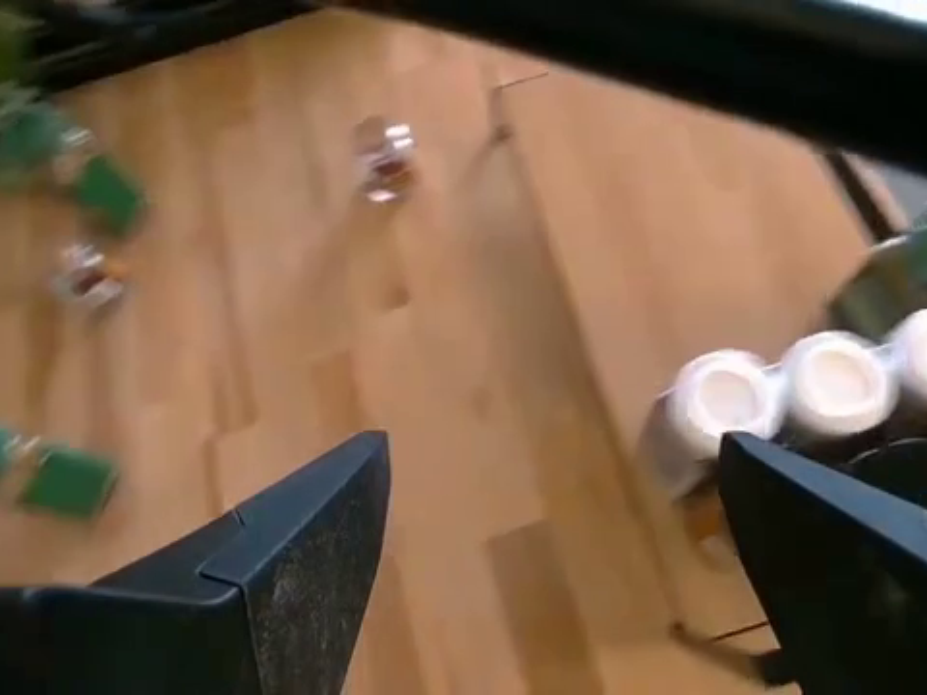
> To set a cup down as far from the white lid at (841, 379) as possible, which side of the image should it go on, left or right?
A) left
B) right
A
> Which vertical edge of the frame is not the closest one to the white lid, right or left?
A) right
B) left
B
